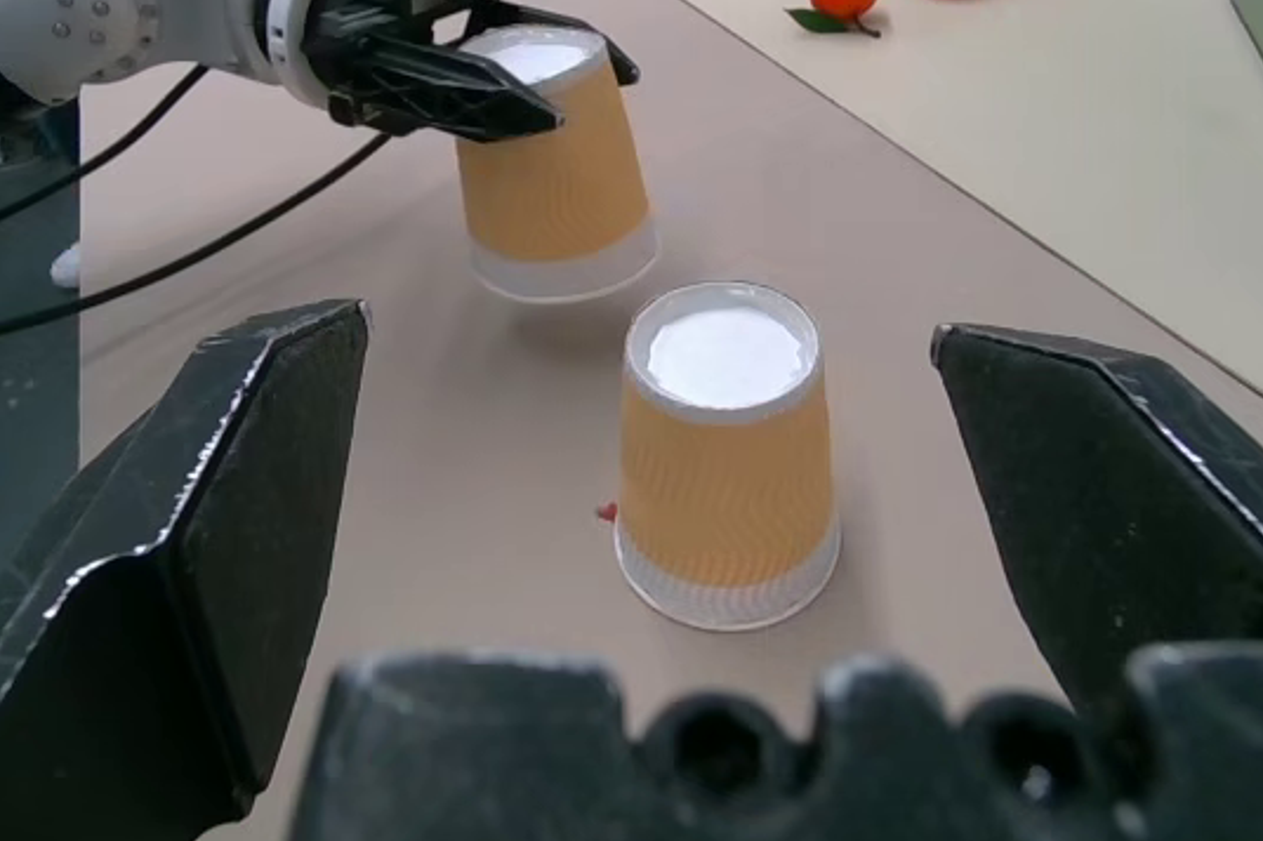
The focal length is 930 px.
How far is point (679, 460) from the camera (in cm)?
24.9
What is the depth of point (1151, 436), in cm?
6.8
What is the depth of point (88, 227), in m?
0.467
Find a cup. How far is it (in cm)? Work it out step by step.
Location: (726, 528)
Opposite edges: (728, 283), (728, 630)
Size in pixels = 630 - 283 = 347 px
Real size ≈ 10.1 cm
Distance from the camera = focal length × real size / size in pixels = 930 × 10.1 / 347 = 27.1 cm
